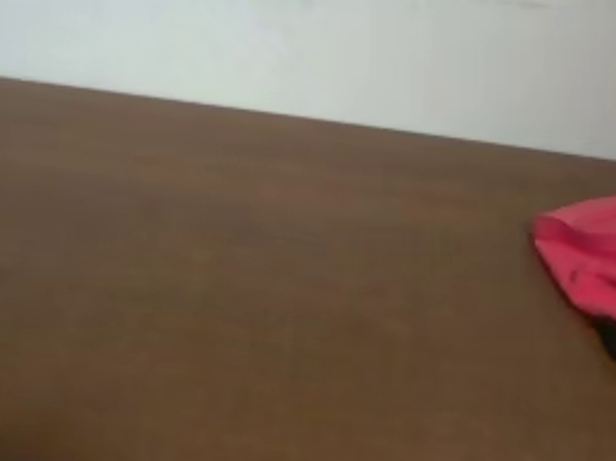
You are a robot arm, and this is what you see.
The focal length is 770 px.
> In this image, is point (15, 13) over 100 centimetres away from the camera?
no
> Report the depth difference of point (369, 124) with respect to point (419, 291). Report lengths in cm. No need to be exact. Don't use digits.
nineteen centimetres
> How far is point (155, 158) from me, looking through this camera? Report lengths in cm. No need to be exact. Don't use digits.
fifty-five centimetres
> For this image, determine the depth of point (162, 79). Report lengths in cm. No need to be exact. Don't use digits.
sixty-three centimetres
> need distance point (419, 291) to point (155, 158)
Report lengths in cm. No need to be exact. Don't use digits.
twenty-two centimetres
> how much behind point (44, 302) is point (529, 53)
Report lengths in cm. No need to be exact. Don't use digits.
eighteen centimetres
